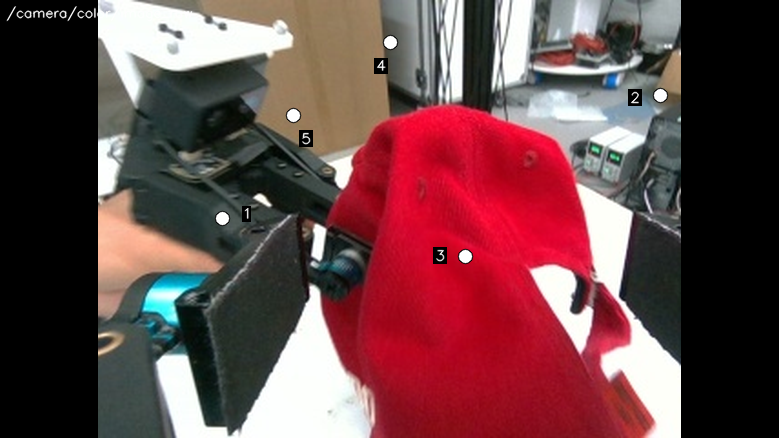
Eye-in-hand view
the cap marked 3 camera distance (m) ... 0.10
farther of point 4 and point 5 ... point 4
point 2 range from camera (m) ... 2.34
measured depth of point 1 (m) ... 0.17
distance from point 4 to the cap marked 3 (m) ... 2.45
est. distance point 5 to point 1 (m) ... 1.84
